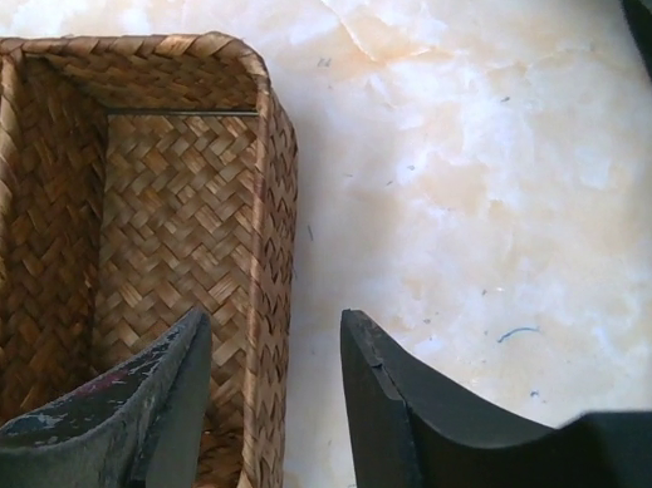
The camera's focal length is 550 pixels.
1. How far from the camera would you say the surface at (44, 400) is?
21.2 cm
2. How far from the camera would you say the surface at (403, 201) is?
25.6 cm
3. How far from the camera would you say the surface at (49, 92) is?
20.7 cm
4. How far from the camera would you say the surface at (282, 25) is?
26.4 cm
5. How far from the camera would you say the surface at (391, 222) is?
25.5 cm
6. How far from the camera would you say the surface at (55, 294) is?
21.8 cm
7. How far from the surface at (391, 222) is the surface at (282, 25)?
11.0 cm
